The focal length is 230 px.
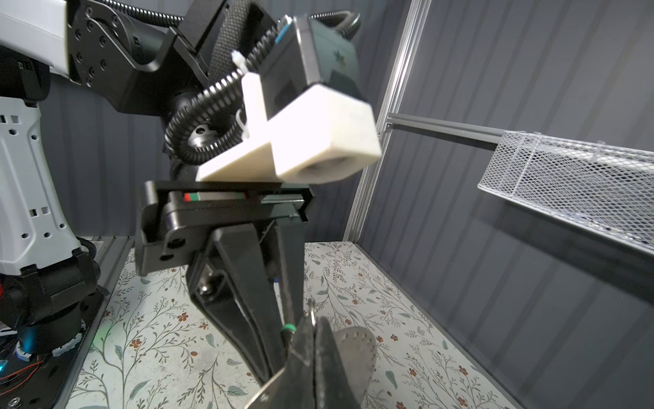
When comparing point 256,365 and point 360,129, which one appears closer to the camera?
point 360,129

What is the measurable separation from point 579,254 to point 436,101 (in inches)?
18.31

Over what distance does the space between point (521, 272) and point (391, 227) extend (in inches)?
14.43

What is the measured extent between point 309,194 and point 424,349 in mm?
536

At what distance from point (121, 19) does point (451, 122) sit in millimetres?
672

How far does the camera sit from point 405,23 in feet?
2.444

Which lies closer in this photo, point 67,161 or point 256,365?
point 256,365

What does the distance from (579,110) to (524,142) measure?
14.0 centimetres

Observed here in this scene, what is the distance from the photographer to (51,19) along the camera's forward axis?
0.550ft

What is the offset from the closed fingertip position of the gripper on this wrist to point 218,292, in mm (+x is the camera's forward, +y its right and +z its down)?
(44, -57, 2)

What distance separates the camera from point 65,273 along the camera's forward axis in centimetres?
31.3

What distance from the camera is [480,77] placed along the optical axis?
1.882 ft

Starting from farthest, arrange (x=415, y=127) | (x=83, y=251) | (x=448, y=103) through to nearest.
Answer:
1. (x=415, y=127)
2. (x=448, y=103)
3. (x=83, y=251)

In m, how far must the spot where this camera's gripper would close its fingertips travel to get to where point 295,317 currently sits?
0.026

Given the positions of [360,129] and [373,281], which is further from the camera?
[373,281]

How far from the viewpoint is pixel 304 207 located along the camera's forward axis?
6.64 inches

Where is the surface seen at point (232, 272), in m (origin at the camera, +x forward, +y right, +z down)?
(0.108, -0.039, 0.032)

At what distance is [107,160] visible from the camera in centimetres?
56.5

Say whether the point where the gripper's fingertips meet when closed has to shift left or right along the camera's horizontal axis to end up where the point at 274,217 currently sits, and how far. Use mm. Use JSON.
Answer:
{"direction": "left", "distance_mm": 23}

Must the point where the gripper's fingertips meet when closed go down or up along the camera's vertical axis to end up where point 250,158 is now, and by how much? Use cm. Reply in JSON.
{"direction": "up", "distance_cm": 6.6}

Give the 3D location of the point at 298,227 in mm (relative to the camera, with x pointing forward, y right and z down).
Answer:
(141, -10, 16)

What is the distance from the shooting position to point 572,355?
1.353 ft

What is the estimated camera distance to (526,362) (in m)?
0.468

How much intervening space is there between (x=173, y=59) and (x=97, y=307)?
0.484 m

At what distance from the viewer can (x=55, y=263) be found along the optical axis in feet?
1.007

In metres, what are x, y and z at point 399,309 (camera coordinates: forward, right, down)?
(0.620, 0.229, 0.279)

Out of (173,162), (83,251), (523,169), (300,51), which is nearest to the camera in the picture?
(300,51)
